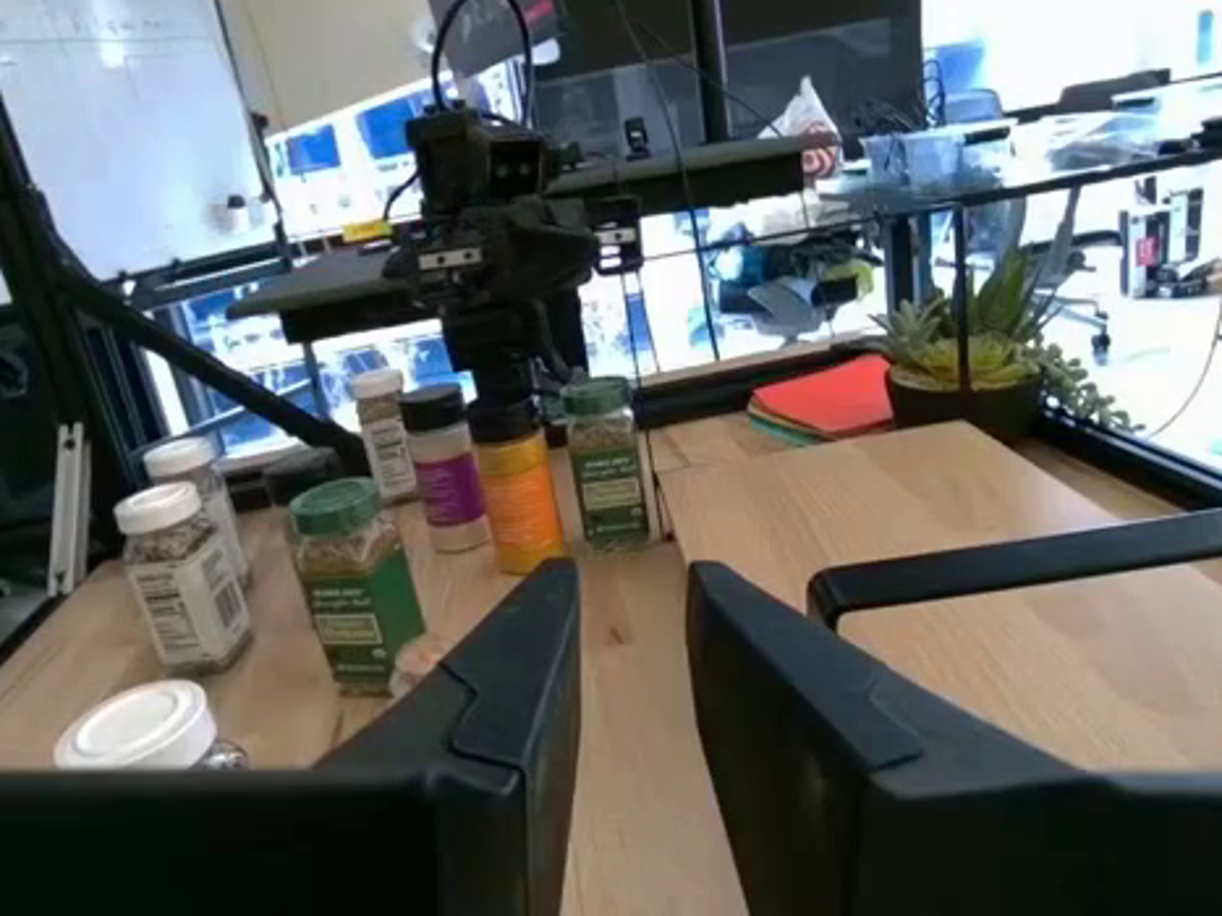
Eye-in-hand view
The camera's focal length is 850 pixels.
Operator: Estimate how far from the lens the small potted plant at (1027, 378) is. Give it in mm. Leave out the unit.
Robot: 561
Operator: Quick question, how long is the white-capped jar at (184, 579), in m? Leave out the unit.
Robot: 0.111
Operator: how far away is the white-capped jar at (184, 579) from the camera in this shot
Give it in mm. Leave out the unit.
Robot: 479
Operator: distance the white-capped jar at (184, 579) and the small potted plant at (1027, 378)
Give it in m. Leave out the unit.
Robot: 0.543
